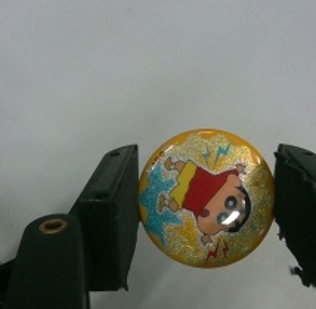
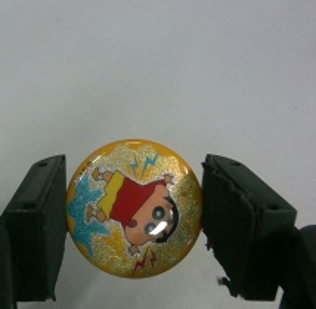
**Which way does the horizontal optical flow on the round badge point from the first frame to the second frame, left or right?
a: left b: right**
a

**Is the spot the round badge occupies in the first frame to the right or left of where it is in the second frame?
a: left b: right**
b

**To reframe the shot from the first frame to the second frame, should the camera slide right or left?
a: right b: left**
a

